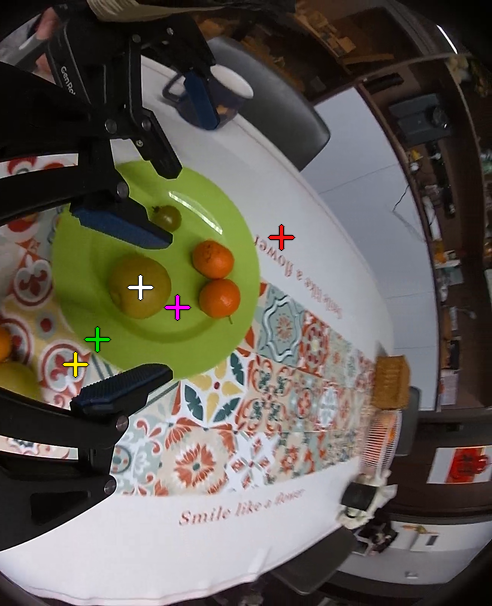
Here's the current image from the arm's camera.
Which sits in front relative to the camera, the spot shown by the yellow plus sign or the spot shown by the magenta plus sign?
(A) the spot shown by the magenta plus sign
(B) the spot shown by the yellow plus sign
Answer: (B)
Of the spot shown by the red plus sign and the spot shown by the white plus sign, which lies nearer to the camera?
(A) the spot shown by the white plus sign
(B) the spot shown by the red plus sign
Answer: (A)
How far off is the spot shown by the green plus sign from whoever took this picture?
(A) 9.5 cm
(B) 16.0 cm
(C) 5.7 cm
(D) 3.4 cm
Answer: (B)
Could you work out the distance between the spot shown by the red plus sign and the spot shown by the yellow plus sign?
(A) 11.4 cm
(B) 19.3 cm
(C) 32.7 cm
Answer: (C)
